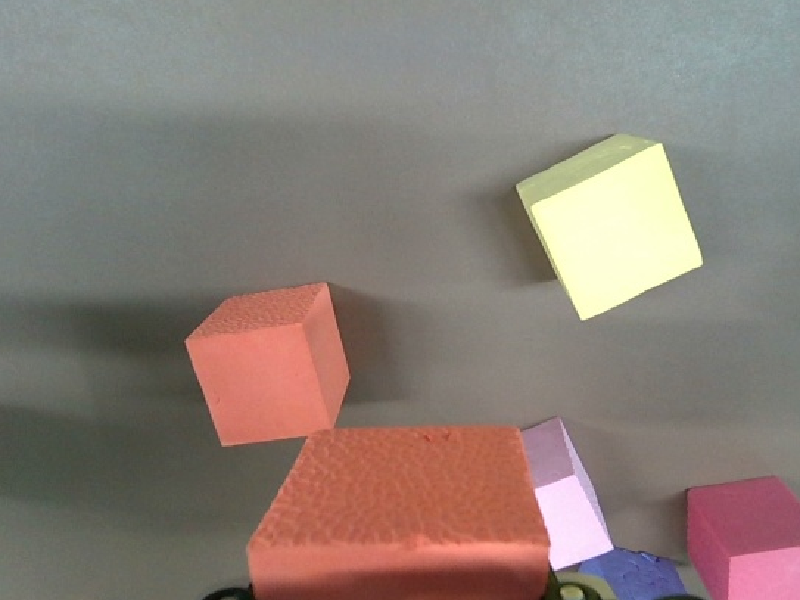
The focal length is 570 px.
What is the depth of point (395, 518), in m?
0.12
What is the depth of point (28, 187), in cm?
30.1
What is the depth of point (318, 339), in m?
0.29
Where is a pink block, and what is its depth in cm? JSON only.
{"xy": [566, 494], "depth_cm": 30.6}
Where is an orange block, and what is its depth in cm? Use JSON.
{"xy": [400, 541], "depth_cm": 11.1}
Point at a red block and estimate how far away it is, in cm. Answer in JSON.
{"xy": [756, 547], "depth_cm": 32.5}
